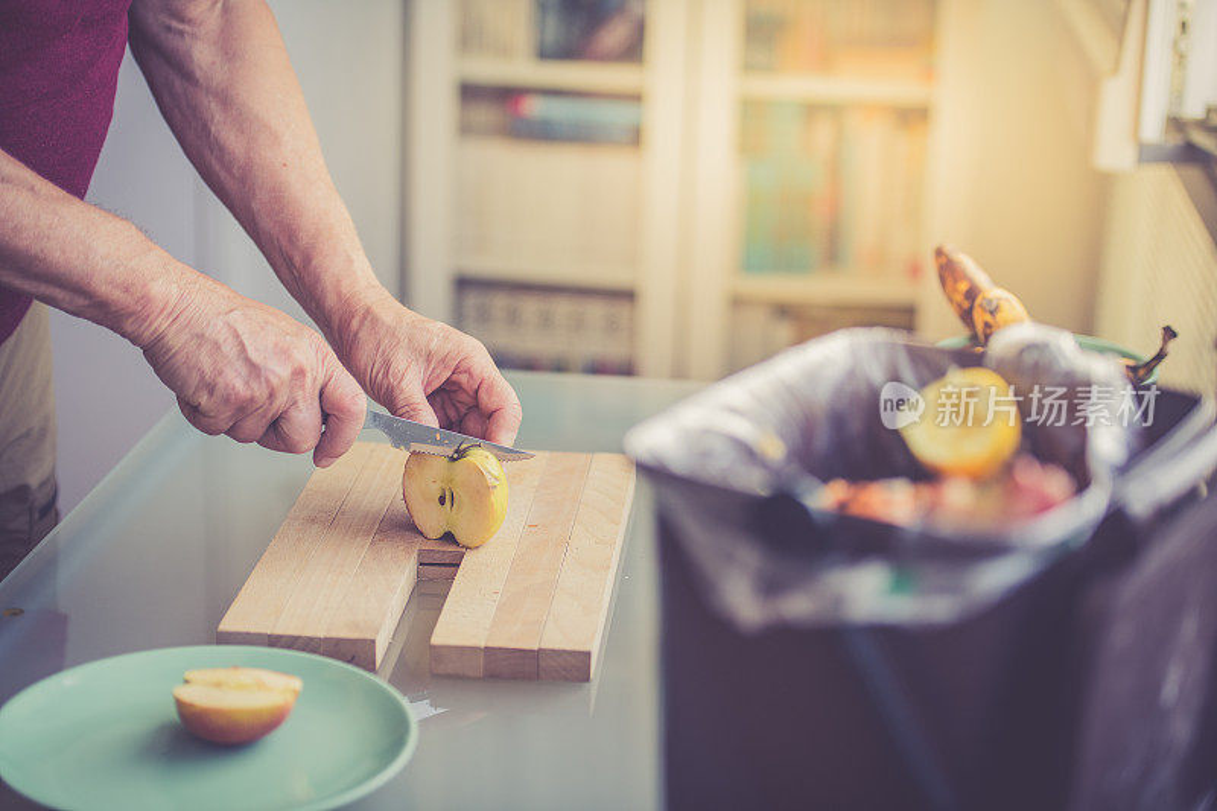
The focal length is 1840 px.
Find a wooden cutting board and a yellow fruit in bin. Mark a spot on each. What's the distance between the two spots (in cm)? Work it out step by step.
Wooden cutting board: at (490, 583), depth ≈ 126.1 cm
Yellow fruit in bin: at (966, 425), depth ≈ 96.3 cm
Difference in the image plane ≈ 29.1 cm
Depth difference = 126.1 − 96.3 = 29.8 cm
Distance = √(difference in the image plane² + depth difference²) = √(29.1² + 29.8²) = 41.7 cm
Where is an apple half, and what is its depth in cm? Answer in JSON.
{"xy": [235, 703], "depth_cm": 103.1}
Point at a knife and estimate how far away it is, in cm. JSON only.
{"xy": [434, 438], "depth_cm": 133.9}
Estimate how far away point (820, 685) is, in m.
0.856
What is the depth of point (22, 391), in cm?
163.8
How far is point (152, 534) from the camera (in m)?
1.344
